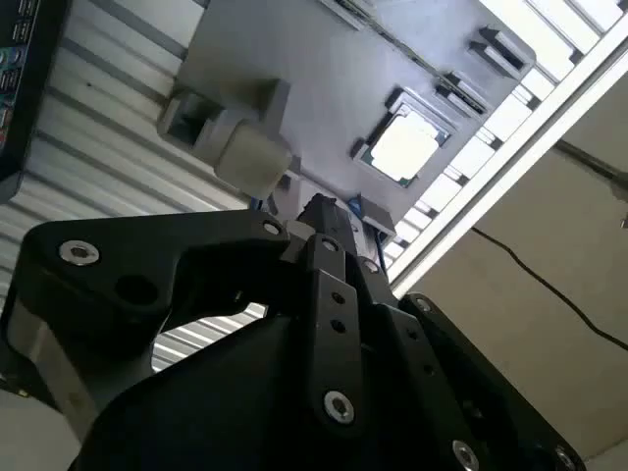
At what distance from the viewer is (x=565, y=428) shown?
204.1 centimetres

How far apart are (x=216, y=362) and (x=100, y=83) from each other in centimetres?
29.4

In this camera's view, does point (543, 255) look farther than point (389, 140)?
Yes

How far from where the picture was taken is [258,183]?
18.0 cm

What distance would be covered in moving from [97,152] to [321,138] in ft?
0.606

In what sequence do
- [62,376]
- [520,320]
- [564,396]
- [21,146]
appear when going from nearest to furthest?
1. [62,376]
2. [21,146]
3. [520,320]
4. [564,396]

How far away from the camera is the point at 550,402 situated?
1912 millimetres

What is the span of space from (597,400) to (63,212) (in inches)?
94.90

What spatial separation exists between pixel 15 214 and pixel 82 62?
0.161m

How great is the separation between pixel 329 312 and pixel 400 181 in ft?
0.798

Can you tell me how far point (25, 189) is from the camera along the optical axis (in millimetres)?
335

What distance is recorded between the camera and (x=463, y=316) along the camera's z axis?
156.0 cm

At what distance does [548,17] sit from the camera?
27.2 centimetres

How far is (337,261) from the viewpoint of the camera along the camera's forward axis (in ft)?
0.380

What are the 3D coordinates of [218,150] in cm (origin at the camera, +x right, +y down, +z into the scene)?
(-7.6, -6.7, 31.4)

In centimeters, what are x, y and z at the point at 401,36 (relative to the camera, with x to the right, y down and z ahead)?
(6.3, -13.8, 27.0)

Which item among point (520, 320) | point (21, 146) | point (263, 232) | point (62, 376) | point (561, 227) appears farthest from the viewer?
point (520, 320)

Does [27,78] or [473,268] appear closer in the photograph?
[27,78]

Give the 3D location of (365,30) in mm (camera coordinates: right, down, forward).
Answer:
(37, -141, 269)

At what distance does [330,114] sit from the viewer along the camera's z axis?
0.299m

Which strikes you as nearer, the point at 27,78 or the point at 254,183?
the point at 254,183

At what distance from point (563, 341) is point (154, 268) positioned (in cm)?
198.9

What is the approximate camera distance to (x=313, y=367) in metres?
0.070
